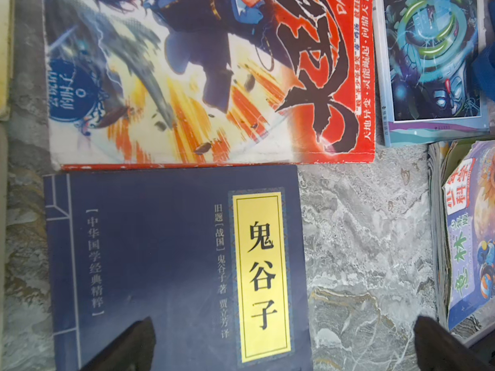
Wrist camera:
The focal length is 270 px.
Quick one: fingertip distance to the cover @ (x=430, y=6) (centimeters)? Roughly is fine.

32

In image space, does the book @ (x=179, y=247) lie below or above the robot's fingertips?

above

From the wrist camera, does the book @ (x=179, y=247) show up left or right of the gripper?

left

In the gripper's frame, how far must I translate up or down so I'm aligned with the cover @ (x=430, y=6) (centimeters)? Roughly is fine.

up: 11

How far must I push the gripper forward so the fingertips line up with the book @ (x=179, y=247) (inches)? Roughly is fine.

2

